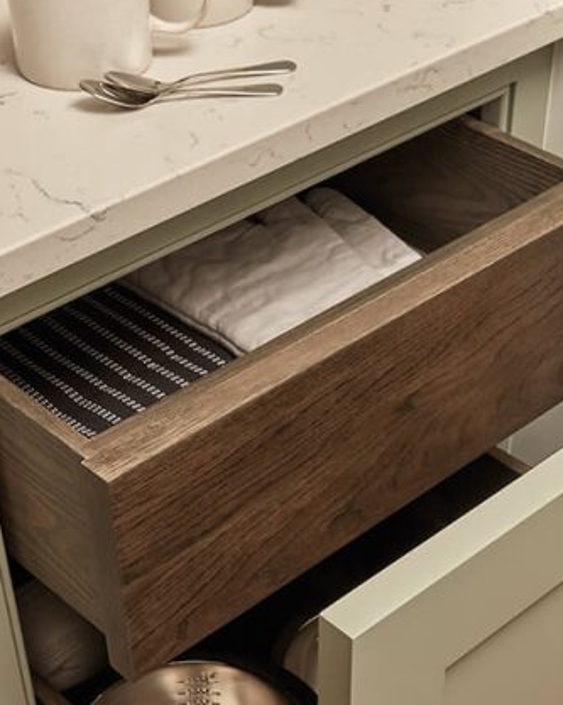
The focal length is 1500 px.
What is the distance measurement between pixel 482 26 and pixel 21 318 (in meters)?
0.39

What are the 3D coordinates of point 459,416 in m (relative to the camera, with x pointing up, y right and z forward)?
(-0.04, 0.11, 0.97)

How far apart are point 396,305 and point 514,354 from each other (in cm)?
13

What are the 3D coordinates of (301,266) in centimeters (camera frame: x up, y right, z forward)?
(6, 1, 103)

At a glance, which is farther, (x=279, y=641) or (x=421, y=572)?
(x=279, y=641)

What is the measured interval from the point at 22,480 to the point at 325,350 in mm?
191

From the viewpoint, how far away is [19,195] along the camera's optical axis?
0.86 m

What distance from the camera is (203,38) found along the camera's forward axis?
1.03 m

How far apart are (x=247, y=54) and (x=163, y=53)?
6cm

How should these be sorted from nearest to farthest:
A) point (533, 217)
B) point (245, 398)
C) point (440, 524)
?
1. point (245, 398)
2. point (533, 217)
3. point (440, 524)

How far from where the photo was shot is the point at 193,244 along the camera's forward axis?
1077 mm

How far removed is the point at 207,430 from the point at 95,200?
0.16 m

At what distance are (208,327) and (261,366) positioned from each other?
7.1 inches

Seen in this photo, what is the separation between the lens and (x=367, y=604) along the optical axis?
68cm

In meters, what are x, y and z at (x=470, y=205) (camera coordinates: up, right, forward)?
(0.10, 0.14, 1.11)

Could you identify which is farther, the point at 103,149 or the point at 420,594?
the point at 103,149

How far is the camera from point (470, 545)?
0.72 meters

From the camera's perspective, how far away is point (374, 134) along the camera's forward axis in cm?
101

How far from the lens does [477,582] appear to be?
727 millimetres

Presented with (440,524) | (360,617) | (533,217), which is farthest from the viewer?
(440,524)

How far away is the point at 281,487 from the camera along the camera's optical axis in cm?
86

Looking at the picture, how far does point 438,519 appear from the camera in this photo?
47.2 inches
